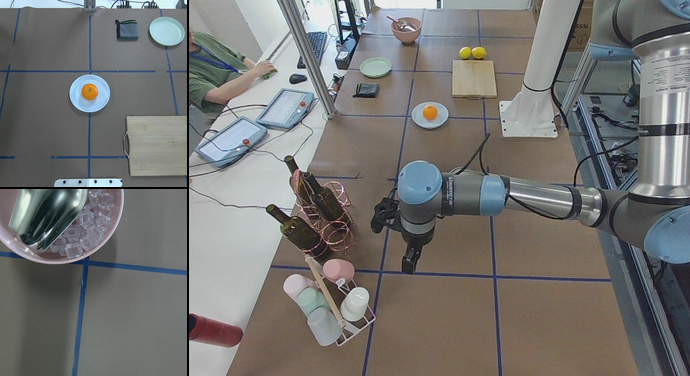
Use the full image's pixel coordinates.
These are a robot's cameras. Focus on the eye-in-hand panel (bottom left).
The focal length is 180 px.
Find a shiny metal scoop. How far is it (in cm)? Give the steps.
Position in the image: (47, 210)
Endpoints: (9, 221), (73, 221)
Size in the image = 73 - 9 = 64 px
Real size: about 10.3 cm
Depth = focal length * real size / size in the image = 180 * 10.3 / 64 = 29.0 cm
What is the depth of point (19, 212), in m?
0.280
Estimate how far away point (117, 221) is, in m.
0.262
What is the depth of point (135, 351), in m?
0.354
